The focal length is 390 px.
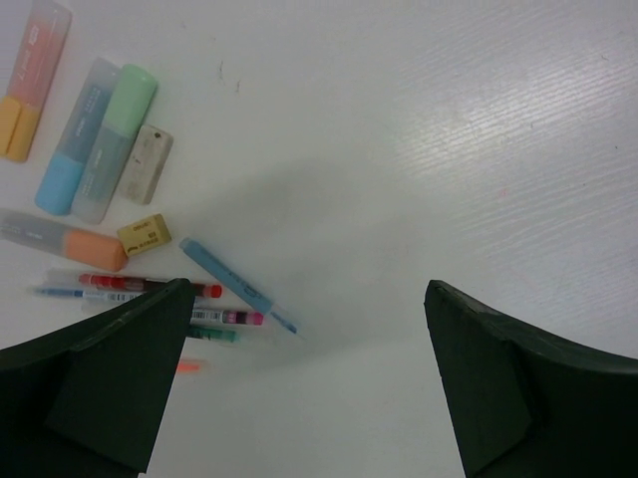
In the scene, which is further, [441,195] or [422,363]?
[422,363]

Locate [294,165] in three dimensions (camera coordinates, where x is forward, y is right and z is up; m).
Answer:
(0.269, -0.019, 0.054)

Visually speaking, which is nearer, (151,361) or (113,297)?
(151,361)

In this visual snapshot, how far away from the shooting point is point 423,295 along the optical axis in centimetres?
27.3

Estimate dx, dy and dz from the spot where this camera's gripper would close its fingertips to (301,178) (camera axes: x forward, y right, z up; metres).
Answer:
(0.120, -0.008, 0.062)

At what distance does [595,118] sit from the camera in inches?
9.43

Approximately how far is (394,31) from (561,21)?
0.327 feet

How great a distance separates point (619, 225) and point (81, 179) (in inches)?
14.53

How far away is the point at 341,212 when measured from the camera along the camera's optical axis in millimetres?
271

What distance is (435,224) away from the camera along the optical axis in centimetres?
26.4

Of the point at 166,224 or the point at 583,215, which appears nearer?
the point at 583,215

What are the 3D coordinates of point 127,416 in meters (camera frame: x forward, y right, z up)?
(0.102, -0.051, -0.046)

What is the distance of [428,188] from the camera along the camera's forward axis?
0.854 ft

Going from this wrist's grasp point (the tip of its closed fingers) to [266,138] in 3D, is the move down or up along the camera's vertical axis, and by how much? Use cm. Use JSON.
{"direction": "up", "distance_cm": 8.9}

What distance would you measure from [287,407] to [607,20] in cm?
33.5

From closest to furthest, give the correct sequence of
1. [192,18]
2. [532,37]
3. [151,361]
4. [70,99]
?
[151,361] < [532,37] < [192,18] < [70,99]

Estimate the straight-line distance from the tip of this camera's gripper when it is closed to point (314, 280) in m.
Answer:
0.13

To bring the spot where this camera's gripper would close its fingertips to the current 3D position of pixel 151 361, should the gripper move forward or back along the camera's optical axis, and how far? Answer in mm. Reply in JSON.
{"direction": "back", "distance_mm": 33}

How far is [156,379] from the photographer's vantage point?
0.392ft

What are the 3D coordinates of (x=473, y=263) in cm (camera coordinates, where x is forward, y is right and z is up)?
(26.5, 10.3, -1.3)

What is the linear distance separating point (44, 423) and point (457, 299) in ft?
0.34

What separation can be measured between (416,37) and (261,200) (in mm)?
147

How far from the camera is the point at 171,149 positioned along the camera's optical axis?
0.28 metres

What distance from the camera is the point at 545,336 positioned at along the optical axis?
9.1 cm

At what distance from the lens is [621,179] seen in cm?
24.4

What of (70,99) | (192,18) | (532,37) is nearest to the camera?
(532,37)

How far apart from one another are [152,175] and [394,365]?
22.2 centimetres
